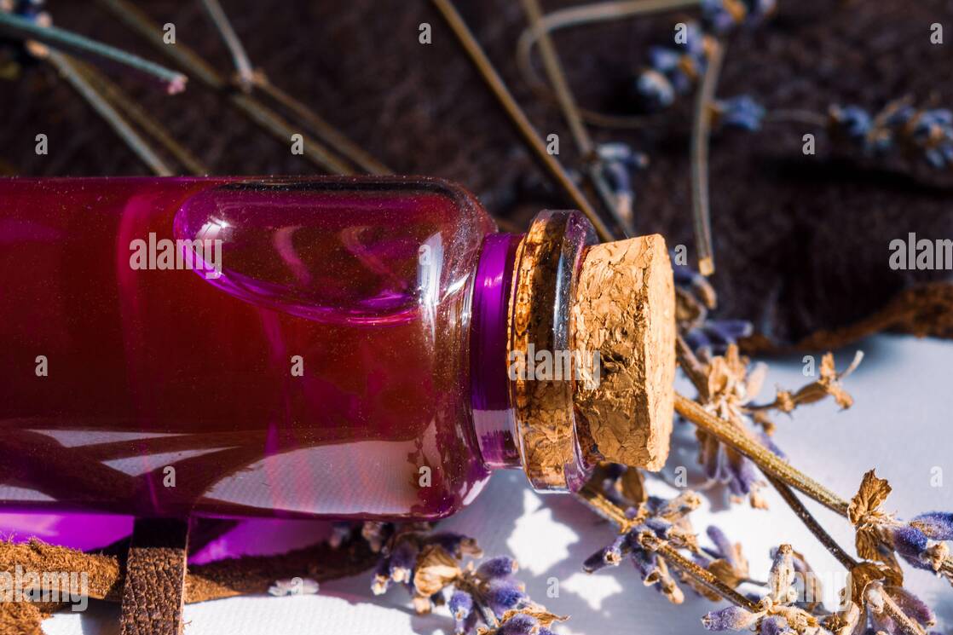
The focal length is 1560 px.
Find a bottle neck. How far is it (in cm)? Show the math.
Position in the image: (492, 351)
Edge pixels: (492, 233), (492, 466)
Size in the image = 466 - 233 = 233 px
Physical size ≈ 2.0 cm
Depth = focal length · physical size / size in the image = 1560 · 2.0 / 233 = 13.4 cm
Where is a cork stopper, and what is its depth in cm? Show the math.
Position in the image: (626, 348)
Edge pixels: (624, 241), (632, 465)
Size in the image = √((632 - 624)² + (465 - 241)²) = 224 px
Physical size ≈ 1.9 cm
Depth = focal length · physical size / size in the image = 1560 · 1.9 / 224 = 13.2 cm
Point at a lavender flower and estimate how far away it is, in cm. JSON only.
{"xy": [926, 140], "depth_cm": 18.8}
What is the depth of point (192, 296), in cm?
13.1
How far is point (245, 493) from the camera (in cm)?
14.1
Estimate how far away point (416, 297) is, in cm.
13.0
